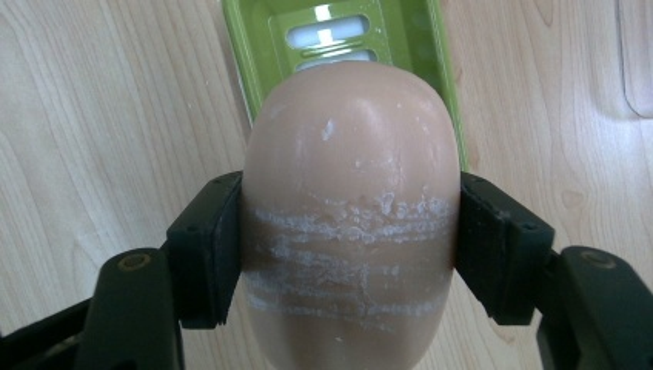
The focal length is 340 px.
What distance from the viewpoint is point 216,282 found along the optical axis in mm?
72

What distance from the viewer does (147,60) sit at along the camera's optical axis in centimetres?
16.4

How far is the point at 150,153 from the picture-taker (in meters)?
0.169

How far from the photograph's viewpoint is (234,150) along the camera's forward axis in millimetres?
174

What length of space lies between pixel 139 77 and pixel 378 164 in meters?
0.146

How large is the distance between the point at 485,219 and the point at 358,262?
32 millimetres

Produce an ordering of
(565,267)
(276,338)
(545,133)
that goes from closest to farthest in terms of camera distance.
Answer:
(565,267) → (276,338) → (545,133)

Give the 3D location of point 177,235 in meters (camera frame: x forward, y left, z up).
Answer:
(0.068, 0.030, -0.010)

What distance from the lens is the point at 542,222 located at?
2.83 inches

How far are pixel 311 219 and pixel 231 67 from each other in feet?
0.404

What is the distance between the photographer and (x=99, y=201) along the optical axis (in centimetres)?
16.9

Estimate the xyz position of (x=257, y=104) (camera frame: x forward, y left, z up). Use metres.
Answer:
(0.142, 0.028, 0.035)

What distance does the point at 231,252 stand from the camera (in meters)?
0.082

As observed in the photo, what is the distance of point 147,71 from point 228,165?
2.38 inches

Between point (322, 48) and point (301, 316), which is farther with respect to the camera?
point (322, 48)

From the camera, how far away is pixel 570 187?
0.670 feet

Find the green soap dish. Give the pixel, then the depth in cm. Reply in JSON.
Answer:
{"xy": [254, 62], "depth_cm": 14.0}

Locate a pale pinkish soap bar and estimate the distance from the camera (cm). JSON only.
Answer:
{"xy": [351, 215], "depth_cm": 7.6}

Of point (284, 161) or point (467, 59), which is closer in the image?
point (284, 161)
